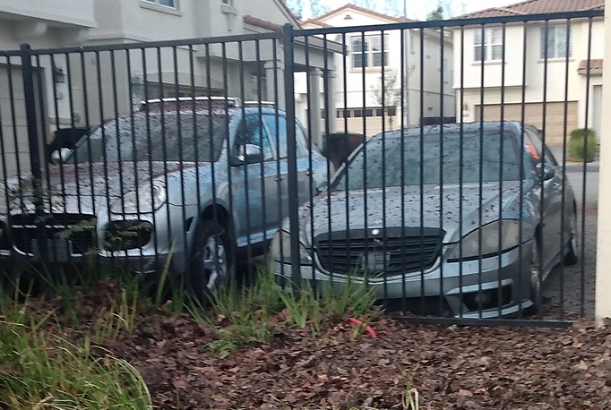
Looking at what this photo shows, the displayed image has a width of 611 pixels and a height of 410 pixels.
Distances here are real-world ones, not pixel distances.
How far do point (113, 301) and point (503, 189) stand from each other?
9.74 ft

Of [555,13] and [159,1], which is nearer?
[555,13]

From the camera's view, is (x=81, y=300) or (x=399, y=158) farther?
(x=399, y=158)

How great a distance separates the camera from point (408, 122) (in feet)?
22.7

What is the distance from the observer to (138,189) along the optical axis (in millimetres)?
4939

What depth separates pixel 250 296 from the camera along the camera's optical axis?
14.7 feet

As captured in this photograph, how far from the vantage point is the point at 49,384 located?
326cm

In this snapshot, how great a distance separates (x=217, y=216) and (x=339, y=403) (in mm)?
2553

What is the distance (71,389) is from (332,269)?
1.97 m

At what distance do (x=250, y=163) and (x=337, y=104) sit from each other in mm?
16645

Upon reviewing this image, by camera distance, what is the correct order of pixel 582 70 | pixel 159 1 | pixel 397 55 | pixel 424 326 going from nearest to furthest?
pixel 424 326 < pixel 159 1 < pixel 582 70 < pixel 397 55

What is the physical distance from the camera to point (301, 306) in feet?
14.1

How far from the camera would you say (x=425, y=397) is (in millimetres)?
3306

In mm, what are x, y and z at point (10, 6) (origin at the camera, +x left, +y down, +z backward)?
(4594, -3088, -10140)

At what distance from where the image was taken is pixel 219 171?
572 cm

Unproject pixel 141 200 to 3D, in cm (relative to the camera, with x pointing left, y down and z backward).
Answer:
(129, -3, -516)

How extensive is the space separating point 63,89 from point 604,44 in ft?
33.4

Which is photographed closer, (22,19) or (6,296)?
(6,296)

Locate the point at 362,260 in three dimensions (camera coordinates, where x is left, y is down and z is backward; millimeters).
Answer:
(-399, 387, -4624)

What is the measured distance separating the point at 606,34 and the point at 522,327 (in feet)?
6.19

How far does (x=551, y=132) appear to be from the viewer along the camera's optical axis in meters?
16.9

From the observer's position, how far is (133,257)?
5019 mm

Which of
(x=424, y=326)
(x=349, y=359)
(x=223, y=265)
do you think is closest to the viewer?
(x=349, y=359)
